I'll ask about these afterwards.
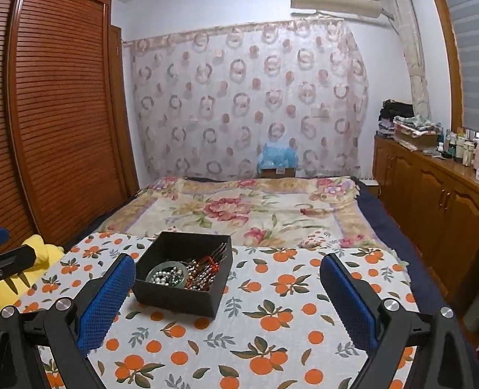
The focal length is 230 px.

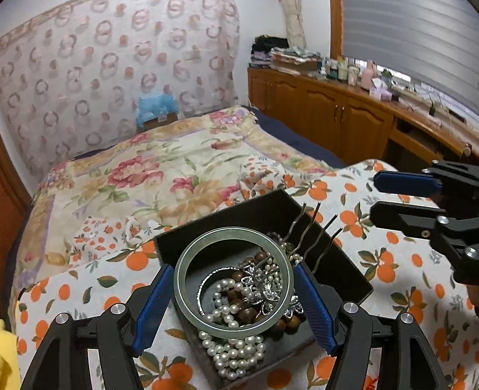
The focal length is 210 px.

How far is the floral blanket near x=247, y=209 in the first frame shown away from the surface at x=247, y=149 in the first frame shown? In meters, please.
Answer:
Around 1.11 m.
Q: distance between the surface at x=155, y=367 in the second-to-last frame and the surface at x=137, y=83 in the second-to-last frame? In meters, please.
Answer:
Around 2.48 m.
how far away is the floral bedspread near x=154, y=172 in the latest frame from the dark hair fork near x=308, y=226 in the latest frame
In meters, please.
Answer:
Around 0.82 m.
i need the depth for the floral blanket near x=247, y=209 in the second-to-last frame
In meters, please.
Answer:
Around 1.21 m.
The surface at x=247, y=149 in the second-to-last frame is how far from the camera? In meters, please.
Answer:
Around 2.20 m.
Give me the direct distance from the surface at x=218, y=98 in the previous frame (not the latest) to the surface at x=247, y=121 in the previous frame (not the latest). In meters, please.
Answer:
Around 0.35 m.
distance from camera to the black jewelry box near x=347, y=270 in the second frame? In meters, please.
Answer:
Around 0.14 m.
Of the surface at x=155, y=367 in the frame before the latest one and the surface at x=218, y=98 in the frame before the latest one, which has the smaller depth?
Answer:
The surface at x=155, y=367 in the frame before the latest one.
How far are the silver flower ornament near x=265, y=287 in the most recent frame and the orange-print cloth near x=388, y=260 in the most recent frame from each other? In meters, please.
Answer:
Around 0.16 m.
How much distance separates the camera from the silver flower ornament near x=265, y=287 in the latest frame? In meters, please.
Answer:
Around 0.16 m.
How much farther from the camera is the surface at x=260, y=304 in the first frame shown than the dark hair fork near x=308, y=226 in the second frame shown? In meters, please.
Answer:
0.13 m.
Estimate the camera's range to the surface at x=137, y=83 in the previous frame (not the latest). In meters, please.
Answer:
Around 2.03 m.
